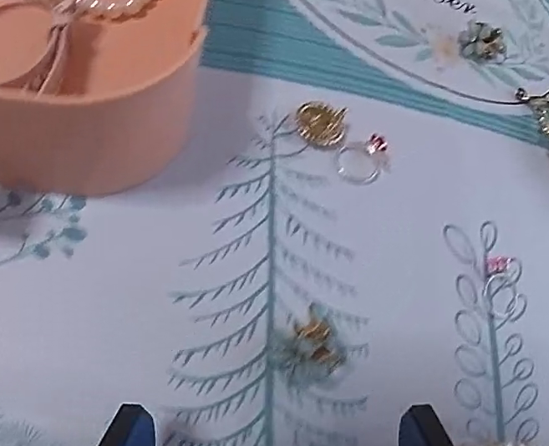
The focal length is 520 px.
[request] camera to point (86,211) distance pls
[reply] 6.3 in.
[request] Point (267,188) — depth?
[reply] 7.1 in.
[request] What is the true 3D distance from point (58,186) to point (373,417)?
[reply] 5.0 in.
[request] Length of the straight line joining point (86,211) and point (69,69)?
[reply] 2.4 in.
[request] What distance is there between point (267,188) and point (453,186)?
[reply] 3.1 in.
